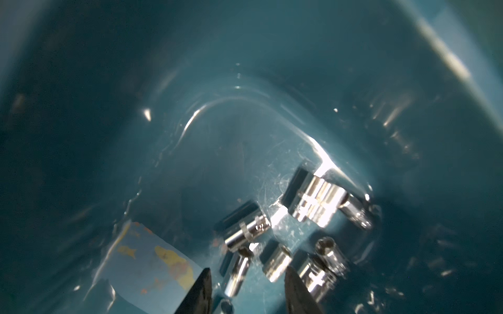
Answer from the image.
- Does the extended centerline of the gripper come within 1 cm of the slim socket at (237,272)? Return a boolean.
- false
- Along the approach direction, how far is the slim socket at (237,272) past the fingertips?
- 0.9 cm
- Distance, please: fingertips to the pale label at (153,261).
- 5.9 cm
